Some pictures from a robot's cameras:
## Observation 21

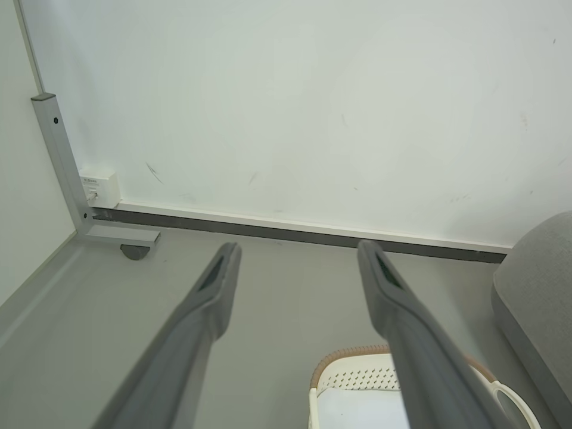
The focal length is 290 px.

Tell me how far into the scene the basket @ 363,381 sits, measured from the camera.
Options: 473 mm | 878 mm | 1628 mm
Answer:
473 mm
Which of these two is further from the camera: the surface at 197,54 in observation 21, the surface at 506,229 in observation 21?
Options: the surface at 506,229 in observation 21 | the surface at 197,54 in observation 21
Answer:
the surface at 506,229 in observation 21
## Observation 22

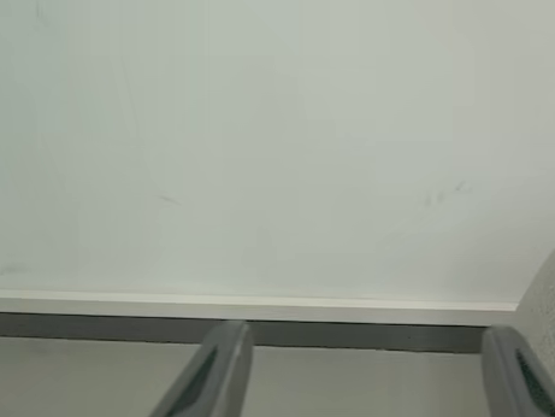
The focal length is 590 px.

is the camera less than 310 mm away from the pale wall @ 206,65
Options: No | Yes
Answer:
No
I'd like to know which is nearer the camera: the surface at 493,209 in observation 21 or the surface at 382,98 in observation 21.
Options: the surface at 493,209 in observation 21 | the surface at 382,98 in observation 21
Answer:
the surface at 382,98 in observation 21
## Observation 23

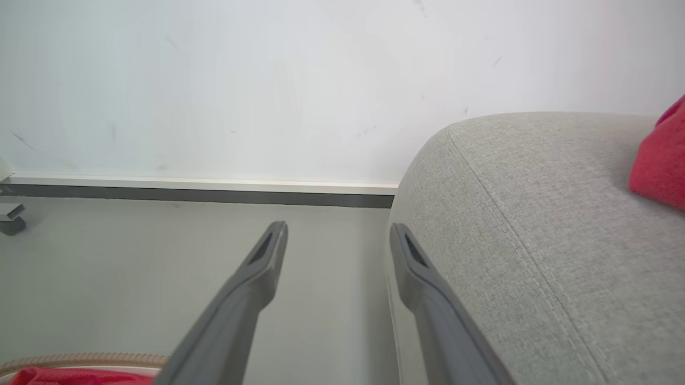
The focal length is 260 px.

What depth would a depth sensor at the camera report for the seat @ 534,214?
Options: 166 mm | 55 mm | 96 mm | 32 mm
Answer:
166 mm
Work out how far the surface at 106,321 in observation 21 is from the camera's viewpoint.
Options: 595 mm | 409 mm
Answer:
595 mm
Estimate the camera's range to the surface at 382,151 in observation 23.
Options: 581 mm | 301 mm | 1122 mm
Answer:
581 mm
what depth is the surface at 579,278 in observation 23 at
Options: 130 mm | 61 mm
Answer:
130 mm
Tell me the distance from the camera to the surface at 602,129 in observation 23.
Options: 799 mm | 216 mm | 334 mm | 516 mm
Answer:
216 mm
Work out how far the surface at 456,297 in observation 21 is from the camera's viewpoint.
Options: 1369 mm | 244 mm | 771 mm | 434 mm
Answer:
771 mm
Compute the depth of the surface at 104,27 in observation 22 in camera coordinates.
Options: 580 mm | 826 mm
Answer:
580 mm
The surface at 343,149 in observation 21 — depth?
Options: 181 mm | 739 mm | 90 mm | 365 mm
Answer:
739 mm
